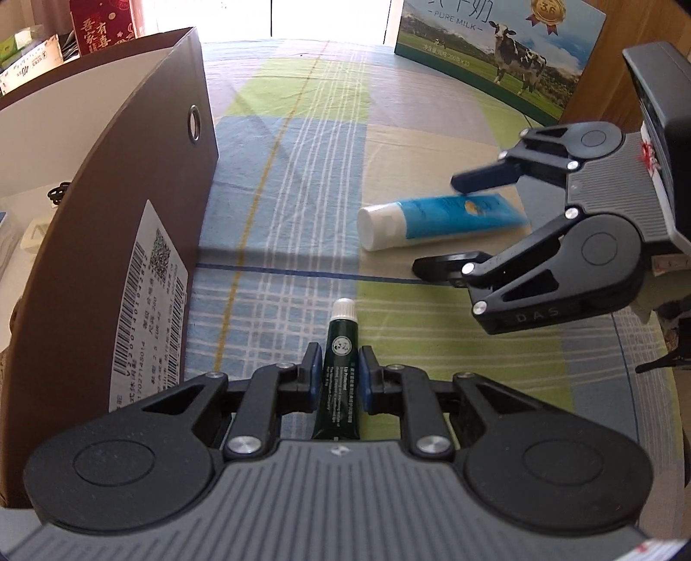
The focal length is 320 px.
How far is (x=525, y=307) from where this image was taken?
0.118 m

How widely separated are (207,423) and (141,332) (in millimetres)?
54

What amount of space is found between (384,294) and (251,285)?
78 millimetres

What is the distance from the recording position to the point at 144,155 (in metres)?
0.107

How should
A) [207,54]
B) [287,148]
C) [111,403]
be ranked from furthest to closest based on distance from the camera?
[207,54] → [287,148] → [111,403]

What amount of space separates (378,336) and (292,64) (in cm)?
36.5

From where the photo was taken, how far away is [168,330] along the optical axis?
0.131 metres

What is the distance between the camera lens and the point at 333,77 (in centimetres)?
33.8

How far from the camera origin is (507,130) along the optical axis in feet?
1.030

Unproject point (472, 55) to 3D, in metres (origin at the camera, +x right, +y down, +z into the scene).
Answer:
(0.182, -0.298, 0.337)

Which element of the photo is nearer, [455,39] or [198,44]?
[198,44]

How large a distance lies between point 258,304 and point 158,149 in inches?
3.92

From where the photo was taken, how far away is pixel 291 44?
0.401m

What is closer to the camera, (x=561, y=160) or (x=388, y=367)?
(x=388, y=367)

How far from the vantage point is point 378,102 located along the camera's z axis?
310 millimetres

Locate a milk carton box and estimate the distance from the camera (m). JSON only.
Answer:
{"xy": [496, 52], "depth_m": 0.312}

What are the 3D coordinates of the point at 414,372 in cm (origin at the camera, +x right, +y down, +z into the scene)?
(2.4, 3.1, 9.8)

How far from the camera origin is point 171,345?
135 mm
